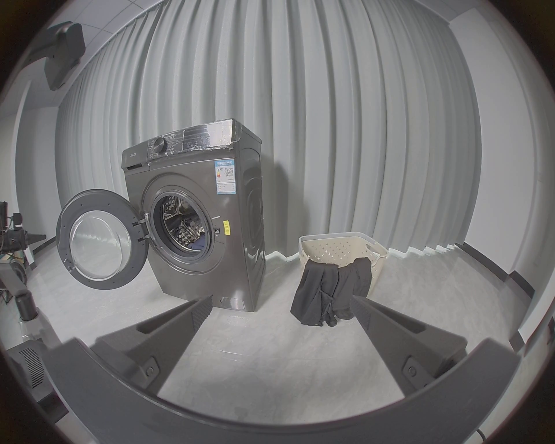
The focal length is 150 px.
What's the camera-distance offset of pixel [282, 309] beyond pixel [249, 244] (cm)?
11.6 centimeters
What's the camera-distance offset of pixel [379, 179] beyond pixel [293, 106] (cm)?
12.4 centimeters
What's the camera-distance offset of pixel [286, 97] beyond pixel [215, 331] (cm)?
19.1 centimeters
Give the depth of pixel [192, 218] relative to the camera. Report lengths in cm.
87.9 centimeters
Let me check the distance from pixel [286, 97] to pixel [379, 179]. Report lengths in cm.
82.1 centimeters
